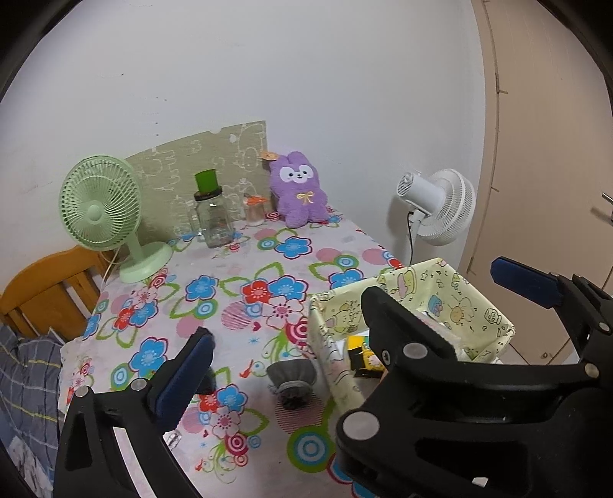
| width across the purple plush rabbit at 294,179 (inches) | 4.6 |
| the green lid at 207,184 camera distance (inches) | 19.1 |
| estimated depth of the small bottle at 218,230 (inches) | 21.2 |
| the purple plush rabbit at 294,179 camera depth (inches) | 23.1 |
